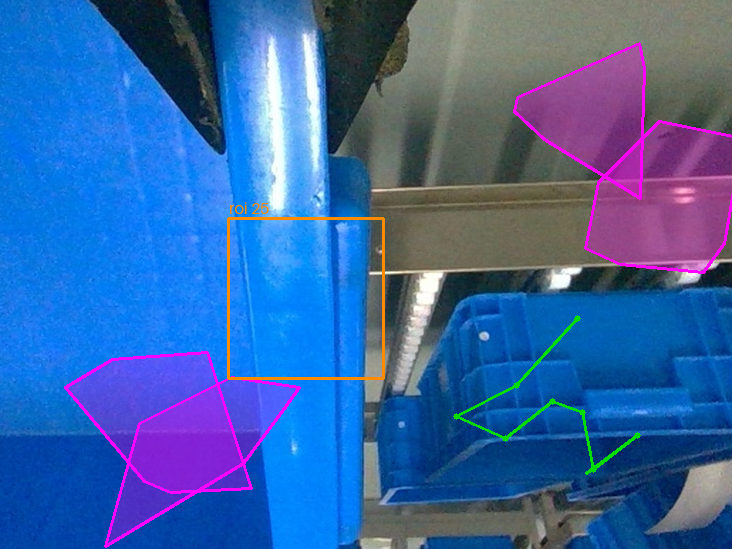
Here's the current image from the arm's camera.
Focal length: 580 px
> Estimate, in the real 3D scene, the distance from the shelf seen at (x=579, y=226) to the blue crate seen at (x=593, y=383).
6.5in
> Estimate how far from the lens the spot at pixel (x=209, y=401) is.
12.3in
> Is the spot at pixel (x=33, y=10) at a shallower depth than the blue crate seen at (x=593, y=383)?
Yes
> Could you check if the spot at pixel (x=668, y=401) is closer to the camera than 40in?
Yes
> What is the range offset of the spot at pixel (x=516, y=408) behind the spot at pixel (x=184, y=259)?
13.2in
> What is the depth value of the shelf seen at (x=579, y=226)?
23.5in
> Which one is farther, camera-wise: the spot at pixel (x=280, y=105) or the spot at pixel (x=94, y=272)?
The spot at pixel (x=94, y=272)
